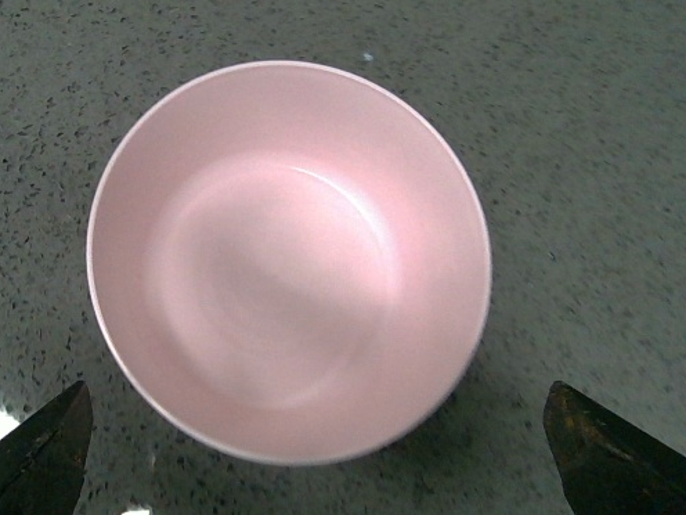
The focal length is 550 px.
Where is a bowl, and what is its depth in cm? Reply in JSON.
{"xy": [288, 248], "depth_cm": 20.6}
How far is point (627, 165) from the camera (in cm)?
24.0
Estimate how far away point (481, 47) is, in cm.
24.3
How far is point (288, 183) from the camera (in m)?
0.210
